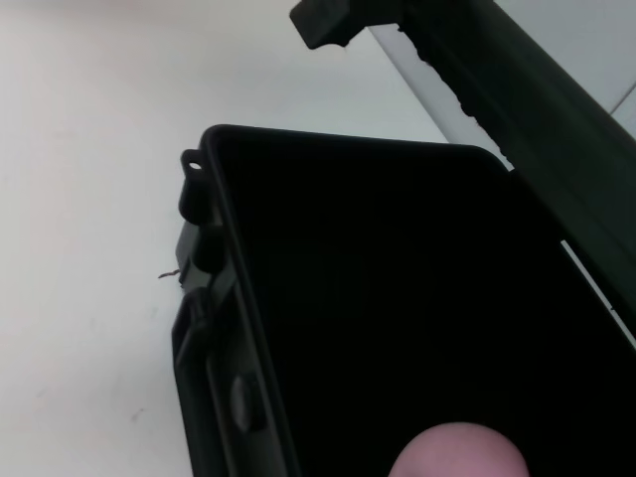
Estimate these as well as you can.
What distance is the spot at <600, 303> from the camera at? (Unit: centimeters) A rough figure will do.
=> roughly 35 centimeters
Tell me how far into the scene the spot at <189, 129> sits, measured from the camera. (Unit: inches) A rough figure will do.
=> roughly 19 inches
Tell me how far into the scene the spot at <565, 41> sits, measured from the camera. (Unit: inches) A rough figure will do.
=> roughly 19 inches
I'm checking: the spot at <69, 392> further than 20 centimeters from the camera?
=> yes
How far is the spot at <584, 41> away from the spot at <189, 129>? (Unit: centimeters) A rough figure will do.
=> roughly 31 centimeters
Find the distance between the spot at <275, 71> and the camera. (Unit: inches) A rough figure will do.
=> roughly 23 inches
